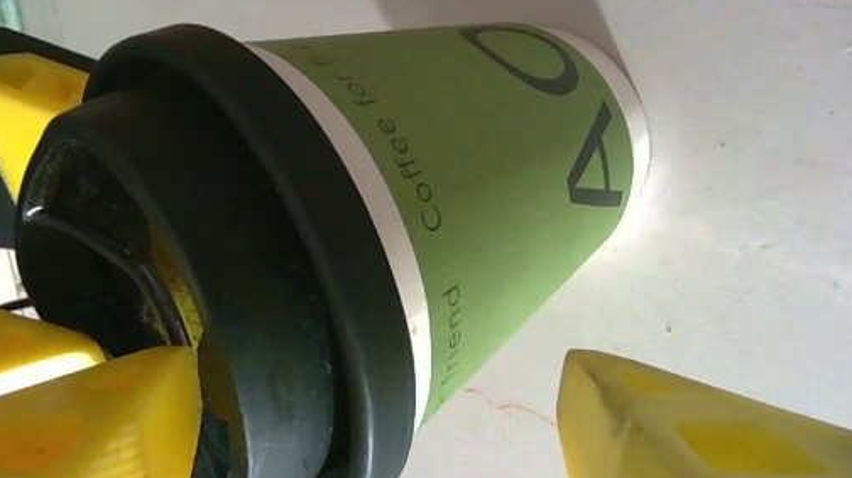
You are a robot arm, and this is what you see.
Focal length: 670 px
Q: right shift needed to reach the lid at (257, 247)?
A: No.
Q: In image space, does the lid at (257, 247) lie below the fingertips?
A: No.
